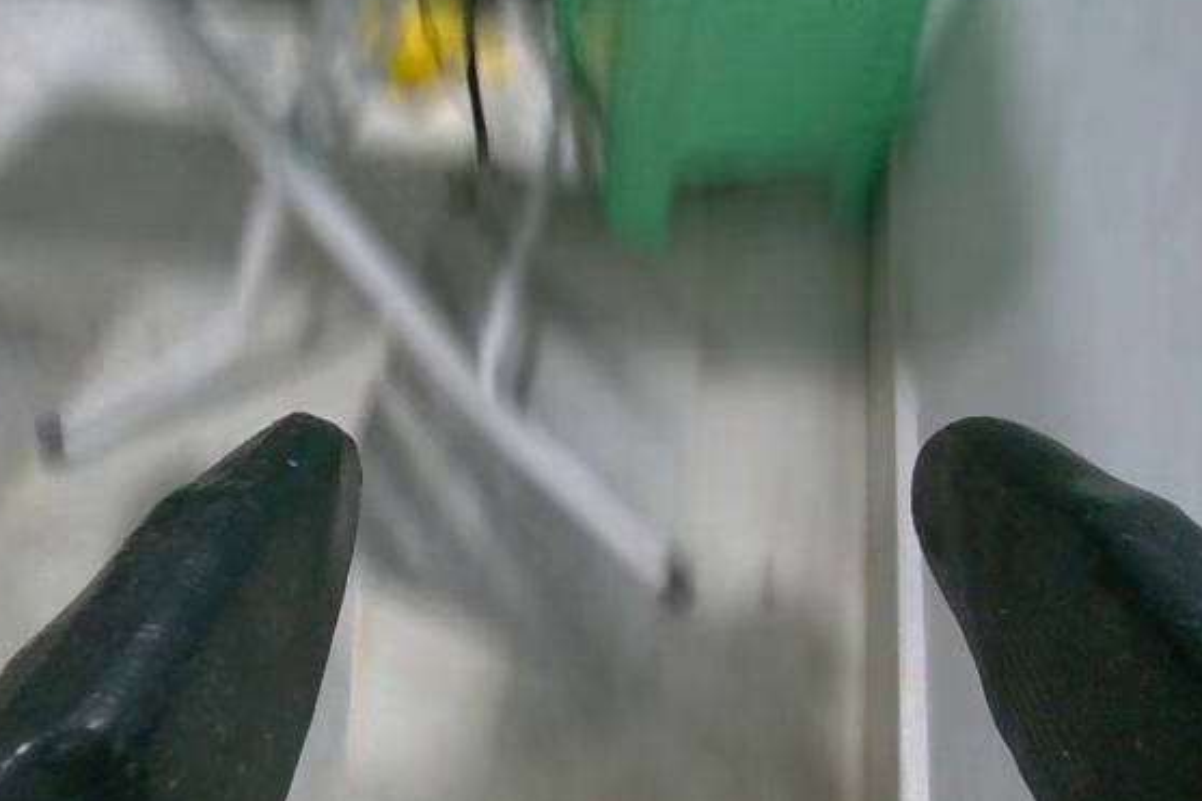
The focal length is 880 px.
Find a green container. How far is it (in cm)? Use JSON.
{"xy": [758, 26], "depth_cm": 83.8}
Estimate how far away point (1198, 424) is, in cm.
38.4
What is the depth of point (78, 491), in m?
0.813
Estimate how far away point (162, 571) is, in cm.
6.5
